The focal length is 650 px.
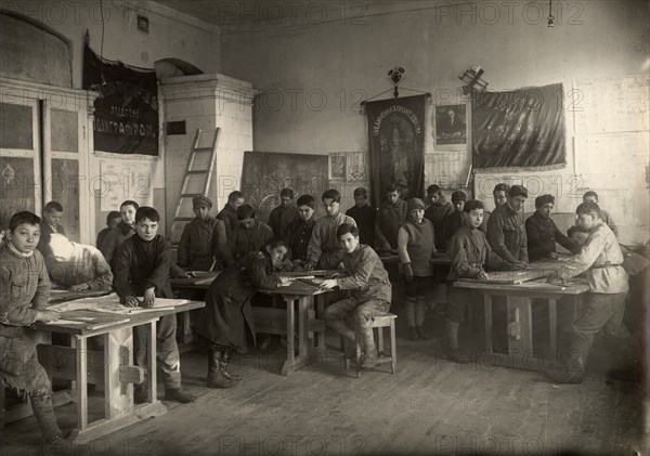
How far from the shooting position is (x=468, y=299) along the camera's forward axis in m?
6.73

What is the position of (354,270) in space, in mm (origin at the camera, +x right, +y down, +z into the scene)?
(288, 409, 6305)

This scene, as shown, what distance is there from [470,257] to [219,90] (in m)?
5.42

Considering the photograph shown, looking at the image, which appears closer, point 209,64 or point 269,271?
point 269,271

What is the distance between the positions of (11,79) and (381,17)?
5.59 m

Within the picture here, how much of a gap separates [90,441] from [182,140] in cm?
674

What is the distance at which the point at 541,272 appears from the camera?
6.69 meters

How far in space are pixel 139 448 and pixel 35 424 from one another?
3.64 feet

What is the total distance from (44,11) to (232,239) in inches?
160

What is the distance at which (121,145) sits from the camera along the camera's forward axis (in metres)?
9.71

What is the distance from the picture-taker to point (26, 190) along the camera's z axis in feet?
26.7

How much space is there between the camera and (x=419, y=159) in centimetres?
1019

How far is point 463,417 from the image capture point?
4.86m

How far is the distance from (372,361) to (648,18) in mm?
6054

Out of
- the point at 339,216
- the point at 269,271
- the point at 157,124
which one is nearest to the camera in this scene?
the point at 269,271

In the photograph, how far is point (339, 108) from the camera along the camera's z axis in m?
10.9

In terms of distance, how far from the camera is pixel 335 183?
10.9m

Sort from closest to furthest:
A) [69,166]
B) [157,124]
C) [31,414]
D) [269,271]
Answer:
[31,414], [269,271], [69,166], [157,124]

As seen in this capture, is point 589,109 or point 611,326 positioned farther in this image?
point 589,109

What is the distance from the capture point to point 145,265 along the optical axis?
5.38m

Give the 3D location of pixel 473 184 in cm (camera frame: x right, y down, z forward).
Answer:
(225, -65, 984)

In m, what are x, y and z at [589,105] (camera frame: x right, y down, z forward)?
(3.69, -1.70, 9.06)

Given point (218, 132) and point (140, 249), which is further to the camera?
point (218, 132)
